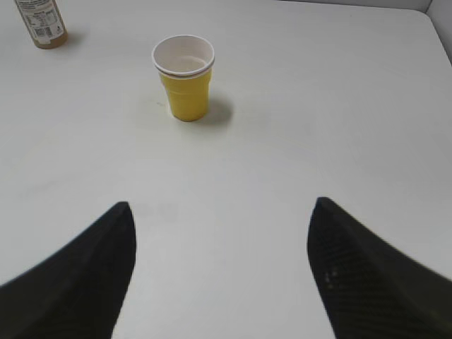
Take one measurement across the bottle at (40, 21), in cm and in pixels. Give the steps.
Actual span ~ 4.8 cm
Edge pixels: (27, 27), (59, 14)
Span in pixels = sqrt((59 - 27)**2 + (27 - 14)**2) = 35 px
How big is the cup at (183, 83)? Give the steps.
Actual span ~ 9.9 cm
Edge pixels: (183, 35), (183, 121)
Span in pixels = 121 - 35 = 86 px
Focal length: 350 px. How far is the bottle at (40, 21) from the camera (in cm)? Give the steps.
Depth = focal length * actual span / span in pixels = 350 * 4.8 / 35 = 48.0 cm
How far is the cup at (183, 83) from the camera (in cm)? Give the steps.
Depth = focal length * actual span / span in pixels = 350 * 9.9 / 86 = 40.3 cm
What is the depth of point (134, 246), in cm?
11.8
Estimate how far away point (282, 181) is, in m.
0.383
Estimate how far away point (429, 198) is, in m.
0.373
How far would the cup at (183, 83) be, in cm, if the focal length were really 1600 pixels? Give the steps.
Depth = focal length * actual span / span in pixels = 1600 * 9.9 / 86 = 184.2 cm
